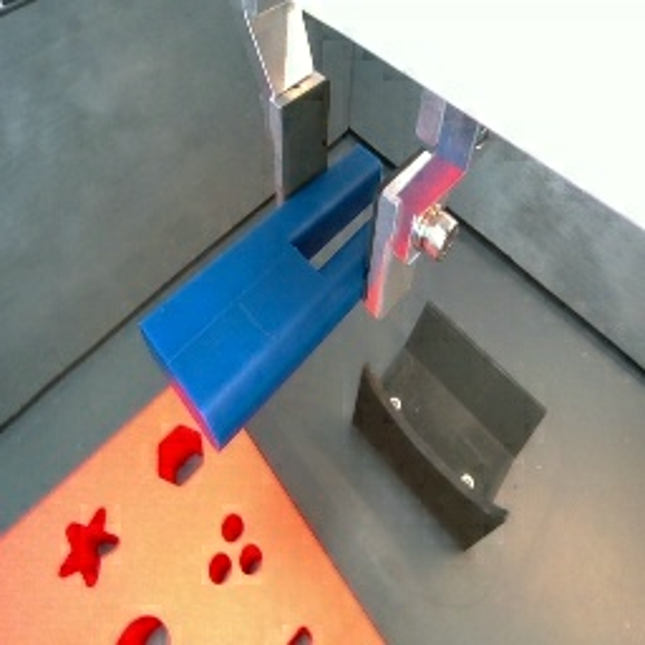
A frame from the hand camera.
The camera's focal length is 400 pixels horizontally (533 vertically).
(1) How far off is the spot at (542, 598) from whoever took this picture, in cm? A rough figure will do. Write numbers in words.
Solution: thirty centimetres
(2) How far off is the spot at (520, 374) from whoever took this picture, in cm? A rough figure will do. Write numbers in words.
Solution: thirty-eight centimetres
(3) How far off is the spot at (588, 84) from whoever took this picture, in cm? A rough figure will do. Write numbers in words.
Solution: six centimetres
(4) How far off is the spot at (605, 39) from whoever took this picture, in cm? A rough figure will do. Write numbers in words.
Solution: six centimetres
(5) How far off is the spot at (114, 152) from whoever took this picture, in cm? A rough figure will do. Write numbers in words.
Solution: thirty-seven centimetres
(6) How far off is the spot at (409, 530) from whoever took this picture, in cm? A rough figure will do. Write numbers in words.
Solution: thirty-two centimetres
(7) How far from the spot at (520, 374) is the spot at (409, 530), in cm? A rough figure will do. Write numbers in words.
Solution: sixteen centimetres
(8) Give me the range from the camera to the spot at (487, 273). I need it in cm. A rough figure will do. Write numbers in words.
Solution: forty-three centimetres
